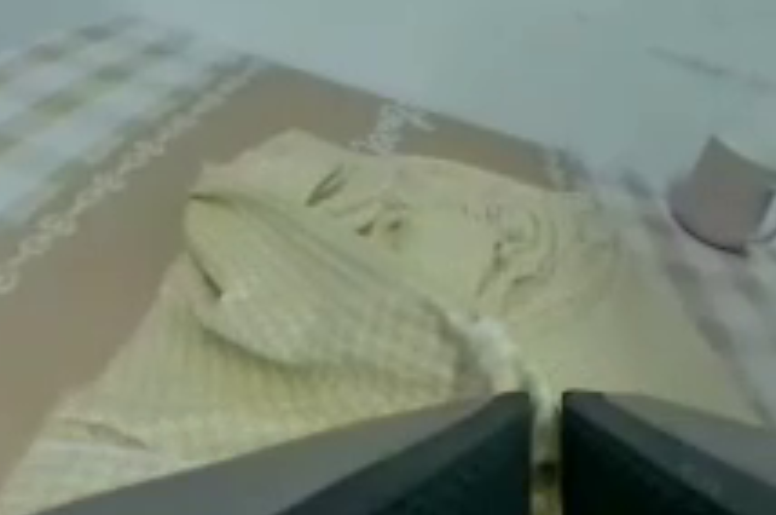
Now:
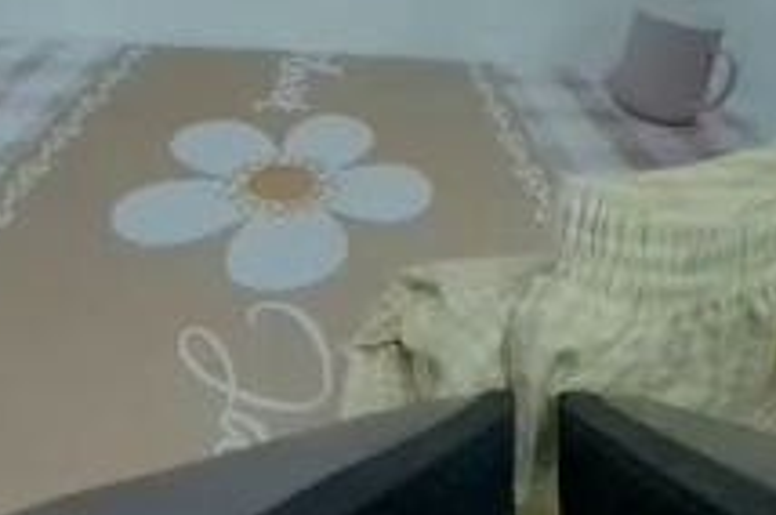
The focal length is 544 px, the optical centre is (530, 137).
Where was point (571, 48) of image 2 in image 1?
[641, 159]
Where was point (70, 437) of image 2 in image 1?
[140, 381]
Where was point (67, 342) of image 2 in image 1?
[153, 302]
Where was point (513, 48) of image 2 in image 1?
[588, 144]
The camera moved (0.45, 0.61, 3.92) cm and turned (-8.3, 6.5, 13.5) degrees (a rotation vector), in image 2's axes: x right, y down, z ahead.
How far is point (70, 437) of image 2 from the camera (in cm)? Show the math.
In image 1: (140, 381)
Lens distortion: too large to triangulate
Depth by eye ≈ 14.1 cm
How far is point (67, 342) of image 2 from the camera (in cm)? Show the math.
In image 1: (153, 302)
Lens distortion: too large to triangulate
Depth by eye ≈ 17.4 cm
